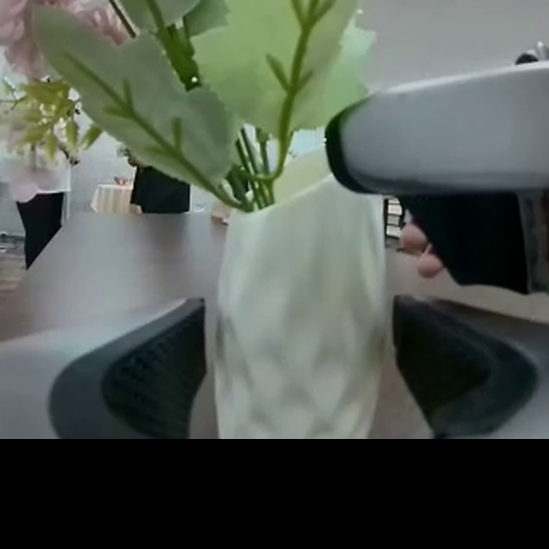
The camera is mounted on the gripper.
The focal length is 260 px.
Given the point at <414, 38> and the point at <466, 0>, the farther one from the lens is the point at <414, 38>.
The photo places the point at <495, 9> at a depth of 2.03 m.
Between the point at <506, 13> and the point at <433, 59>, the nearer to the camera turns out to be the point at <506, 13>.
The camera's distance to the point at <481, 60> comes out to 2.41 m.
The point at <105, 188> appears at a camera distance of 2.48 m.
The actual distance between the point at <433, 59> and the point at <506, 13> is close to 1.29 m.
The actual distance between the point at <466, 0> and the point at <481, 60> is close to 0.98 m.
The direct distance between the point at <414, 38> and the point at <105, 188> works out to 4.85 m.
